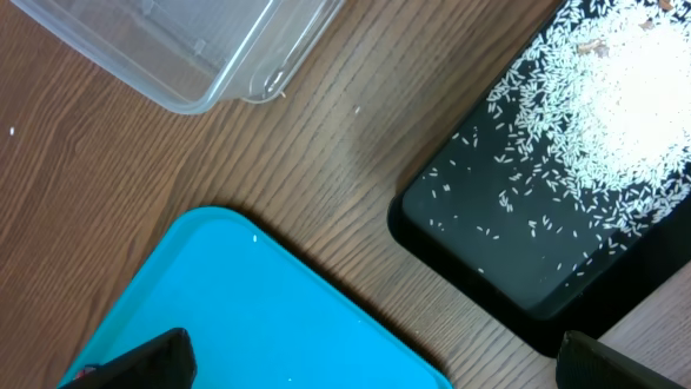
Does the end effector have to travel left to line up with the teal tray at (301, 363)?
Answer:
yes
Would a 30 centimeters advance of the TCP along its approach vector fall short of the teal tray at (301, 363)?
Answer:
no
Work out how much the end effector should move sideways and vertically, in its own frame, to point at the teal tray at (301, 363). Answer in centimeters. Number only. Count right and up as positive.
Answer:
(-6.8, -20.8)
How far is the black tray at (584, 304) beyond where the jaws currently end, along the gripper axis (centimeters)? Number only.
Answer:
18.2
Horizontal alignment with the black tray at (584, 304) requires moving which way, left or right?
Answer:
right
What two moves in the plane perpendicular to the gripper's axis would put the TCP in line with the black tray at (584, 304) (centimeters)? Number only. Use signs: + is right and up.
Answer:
(17.3, -12.9)
